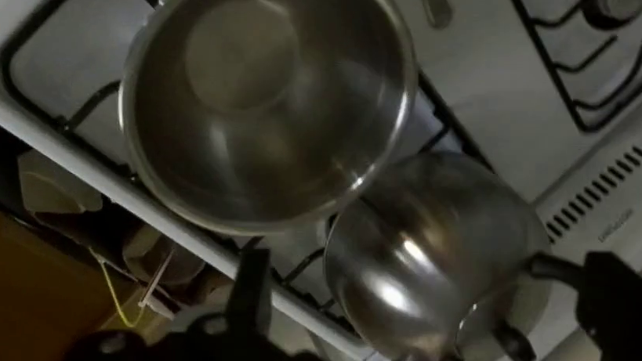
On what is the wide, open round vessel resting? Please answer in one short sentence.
The wide, open round vessel is resting on a gas stove.
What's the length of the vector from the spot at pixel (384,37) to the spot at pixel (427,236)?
about 16.3cm
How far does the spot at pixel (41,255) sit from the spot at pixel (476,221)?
about 127.2cm
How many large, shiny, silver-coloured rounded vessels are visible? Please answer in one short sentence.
There are two large, shiny, silver-coloured rounded vessels visible.
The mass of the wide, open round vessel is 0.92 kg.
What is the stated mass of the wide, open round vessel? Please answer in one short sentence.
The stated mass of the wide, open round vessel is 0.92 kg.
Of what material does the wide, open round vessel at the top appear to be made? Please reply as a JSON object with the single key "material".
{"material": "metal"}
